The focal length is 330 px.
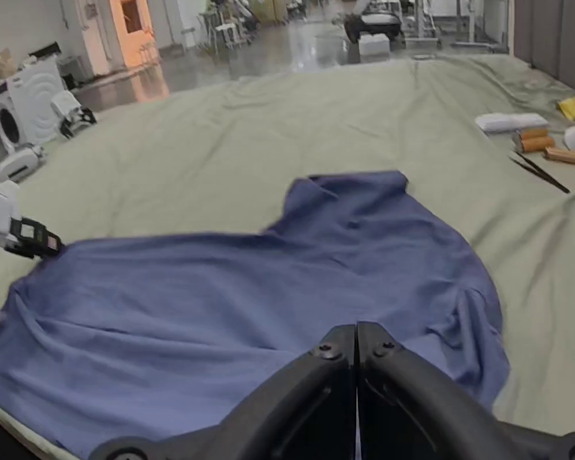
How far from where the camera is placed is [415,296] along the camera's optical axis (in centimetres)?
29.4

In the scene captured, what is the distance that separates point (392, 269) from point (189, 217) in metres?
0.310

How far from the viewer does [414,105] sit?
2.089 feet

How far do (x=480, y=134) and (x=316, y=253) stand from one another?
1.241 ft

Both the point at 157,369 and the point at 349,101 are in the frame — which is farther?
the point at 349,101

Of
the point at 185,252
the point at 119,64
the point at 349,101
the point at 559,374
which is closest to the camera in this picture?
the point at 559,374

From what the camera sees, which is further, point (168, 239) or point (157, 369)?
point (168, 239)

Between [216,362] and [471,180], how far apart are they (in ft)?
1.300

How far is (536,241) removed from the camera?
0.979ft

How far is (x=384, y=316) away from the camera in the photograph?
289 mm

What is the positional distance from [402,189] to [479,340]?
232 millimetres

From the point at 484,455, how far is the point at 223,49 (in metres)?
6.070

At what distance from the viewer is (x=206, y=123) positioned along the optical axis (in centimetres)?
80.2

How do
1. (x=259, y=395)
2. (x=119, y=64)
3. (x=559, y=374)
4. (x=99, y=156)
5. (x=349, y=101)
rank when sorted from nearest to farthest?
(x=259, y=395) < (x=559, y=374) < (x=349, y=101) < (x=99, y=156) < (x=119, y=64)

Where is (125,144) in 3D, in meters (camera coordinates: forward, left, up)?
(0.832, 0.457, 0.217)

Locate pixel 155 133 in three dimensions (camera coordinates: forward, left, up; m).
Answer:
(0.834, 0.370, 0.246)

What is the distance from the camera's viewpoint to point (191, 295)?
1.212 ft

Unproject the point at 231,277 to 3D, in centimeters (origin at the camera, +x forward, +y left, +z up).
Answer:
(37.5, 6.5, -5.4)

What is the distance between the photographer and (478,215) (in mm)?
355

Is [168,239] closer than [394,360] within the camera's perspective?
No

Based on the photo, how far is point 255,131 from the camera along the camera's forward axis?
0.690 meters

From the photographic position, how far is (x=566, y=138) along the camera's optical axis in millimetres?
403

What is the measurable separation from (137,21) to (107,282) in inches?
305.72
